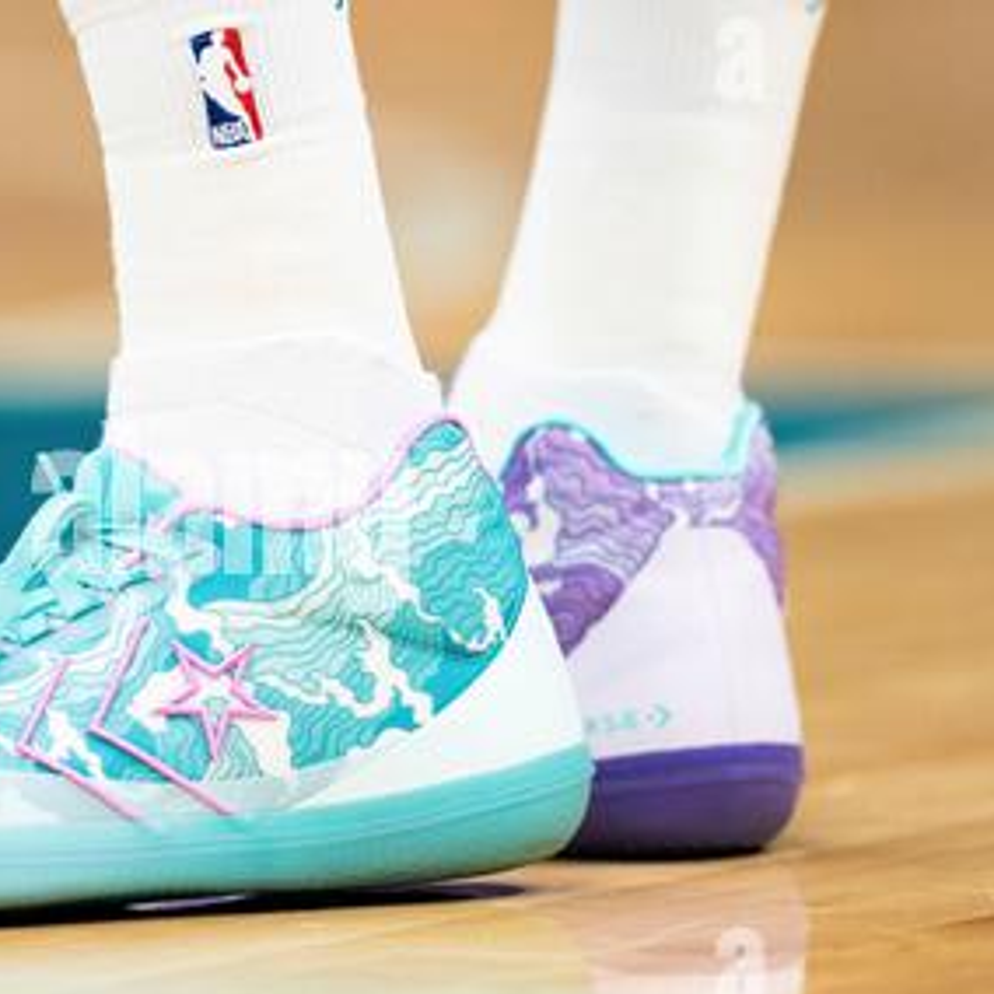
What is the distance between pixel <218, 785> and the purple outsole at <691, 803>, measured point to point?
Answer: 0.22 m
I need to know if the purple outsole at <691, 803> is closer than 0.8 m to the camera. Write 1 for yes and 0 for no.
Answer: 0
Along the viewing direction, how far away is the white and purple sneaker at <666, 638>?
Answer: 1.71 m
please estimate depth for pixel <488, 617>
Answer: 1.59 m
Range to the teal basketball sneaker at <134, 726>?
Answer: 1.54 m
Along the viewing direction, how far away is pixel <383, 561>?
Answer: 1.57 m
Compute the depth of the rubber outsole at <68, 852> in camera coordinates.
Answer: 1.53 m
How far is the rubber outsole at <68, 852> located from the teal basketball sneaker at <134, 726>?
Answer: 0.04 m
